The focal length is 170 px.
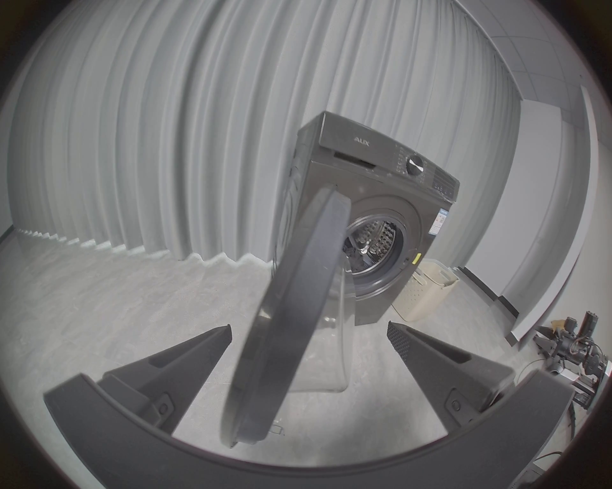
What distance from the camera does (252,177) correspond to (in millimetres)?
838

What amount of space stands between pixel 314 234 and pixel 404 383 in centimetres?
92.1

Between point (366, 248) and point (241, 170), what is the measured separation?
797 millimetres

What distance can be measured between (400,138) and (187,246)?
1525 millimetres

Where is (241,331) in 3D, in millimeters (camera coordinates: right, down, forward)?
(-285, 394, 662)

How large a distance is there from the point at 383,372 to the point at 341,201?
85.1 centimetres

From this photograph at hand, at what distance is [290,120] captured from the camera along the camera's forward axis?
68.8cm

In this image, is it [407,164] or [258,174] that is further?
[258,174]

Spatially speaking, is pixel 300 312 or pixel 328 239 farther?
pixel 328 239

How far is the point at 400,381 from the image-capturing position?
1.870 feet

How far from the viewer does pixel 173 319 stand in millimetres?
591

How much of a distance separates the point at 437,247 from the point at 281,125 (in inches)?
72.99

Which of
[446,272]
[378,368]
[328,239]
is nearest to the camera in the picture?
[328,239]

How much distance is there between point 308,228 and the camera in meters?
0.12

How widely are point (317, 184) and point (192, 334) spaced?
766 mm

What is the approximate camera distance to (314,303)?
0.337 feet

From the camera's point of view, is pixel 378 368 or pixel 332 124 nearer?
pixel 332 124

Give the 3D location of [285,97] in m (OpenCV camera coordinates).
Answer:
(-0.098, -0.717, 0.640)

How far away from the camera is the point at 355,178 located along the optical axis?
402 millimetres

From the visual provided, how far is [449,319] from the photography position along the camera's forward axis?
0.99 meters

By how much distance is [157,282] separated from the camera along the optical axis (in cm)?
71.8

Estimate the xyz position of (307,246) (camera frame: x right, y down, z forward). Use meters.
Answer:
(0.001, 0.002, 0.114)

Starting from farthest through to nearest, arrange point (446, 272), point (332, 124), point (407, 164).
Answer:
point (446, 272) > point (407, 164) > point (332, 124)
